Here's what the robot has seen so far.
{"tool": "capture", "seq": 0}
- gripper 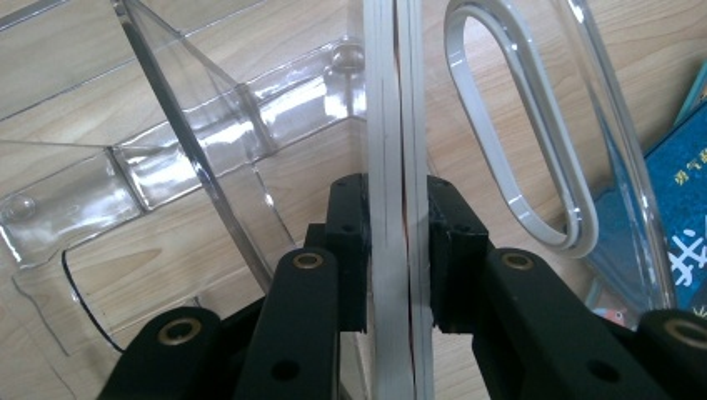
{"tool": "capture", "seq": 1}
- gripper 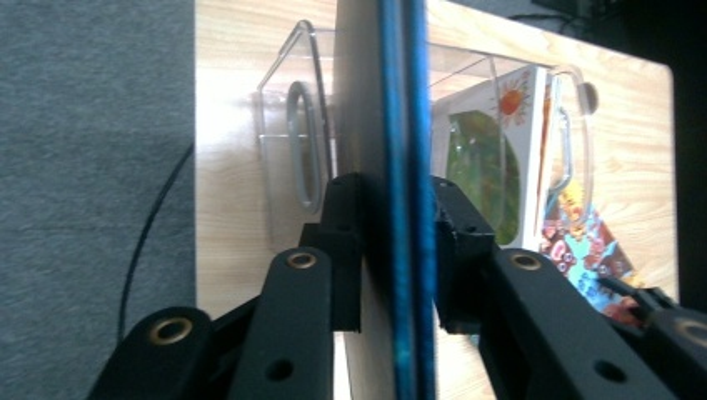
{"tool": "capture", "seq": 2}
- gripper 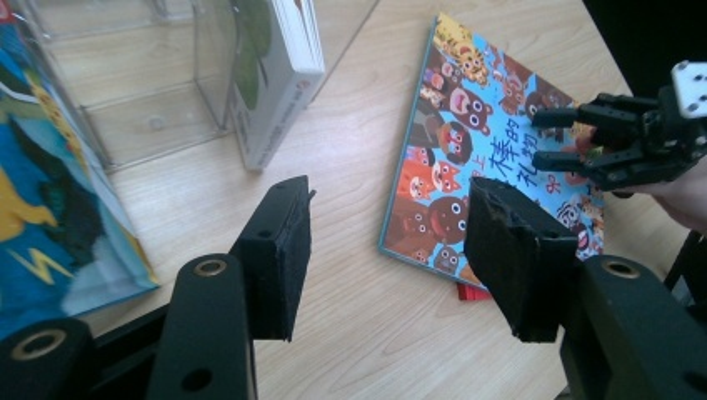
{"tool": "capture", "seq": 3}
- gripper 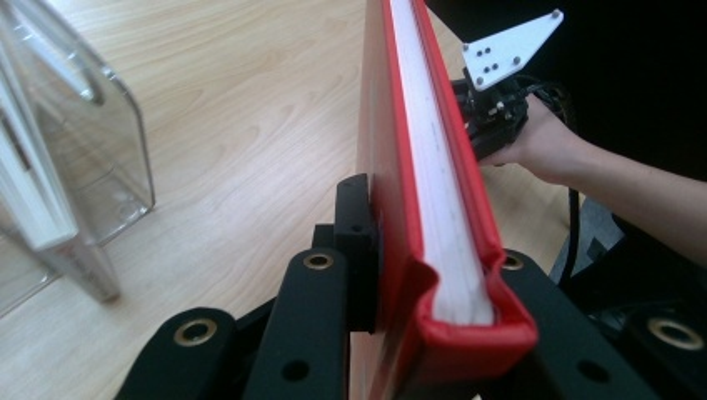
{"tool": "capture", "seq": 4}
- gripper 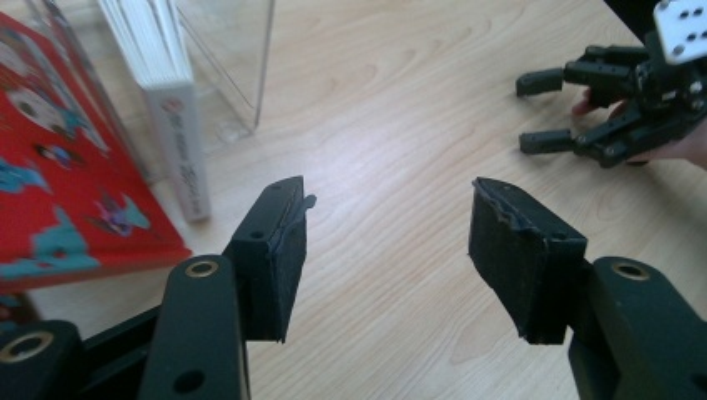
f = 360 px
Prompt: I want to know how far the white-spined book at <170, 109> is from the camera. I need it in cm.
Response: 12.4 centimeters, roughly.

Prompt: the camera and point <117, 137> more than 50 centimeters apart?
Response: no

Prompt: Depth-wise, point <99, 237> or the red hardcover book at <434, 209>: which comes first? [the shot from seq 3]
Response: Going with the red hardcover book at <434, 209>.

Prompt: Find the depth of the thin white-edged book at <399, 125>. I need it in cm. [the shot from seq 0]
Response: Roughly 8.2 centimeters from the viewpoint.

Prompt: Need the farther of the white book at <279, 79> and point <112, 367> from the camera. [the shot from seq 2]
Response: I think the white book at <279, 79>.

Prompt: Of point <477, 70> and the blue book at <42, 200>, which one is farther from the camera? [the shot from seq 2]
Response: Looks like point <477, 70>.

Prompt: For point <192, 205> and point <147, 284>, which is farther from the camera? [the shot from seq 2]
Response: Point <192, 205> is farther.

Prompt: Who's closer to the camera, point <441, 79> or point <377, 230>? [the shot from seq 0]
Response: Point <377, 230> is in front.

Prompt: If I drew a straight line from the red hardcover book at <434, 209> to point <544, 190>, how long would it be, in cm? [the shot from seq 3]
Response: Approximately 50.4 centimeters.

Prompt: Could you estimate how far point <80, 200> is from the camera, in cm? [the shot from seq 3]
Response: Around 28.1 centimeters.

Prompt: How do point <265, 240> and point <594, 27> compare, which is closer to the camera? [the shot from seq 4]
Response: Point <265, 240> is nearer.

